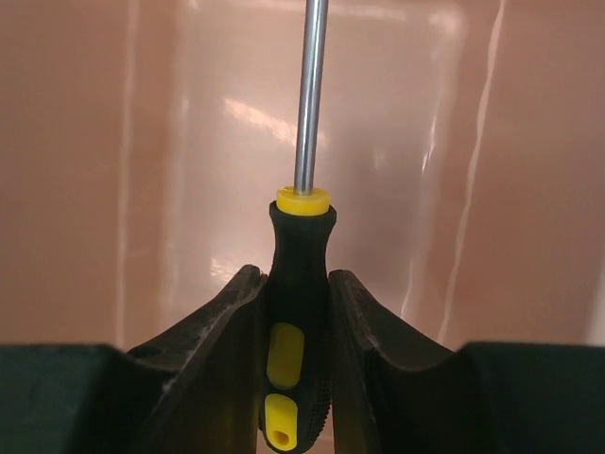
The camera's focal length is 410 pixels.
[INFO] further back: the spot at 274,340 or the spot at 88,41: The spot at 88,41
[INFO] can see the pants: No
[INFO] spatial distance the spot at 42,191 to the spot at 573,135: 20.7 centimetres
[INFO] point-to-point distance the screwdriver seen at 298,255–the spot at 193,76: 16.8 centimetres
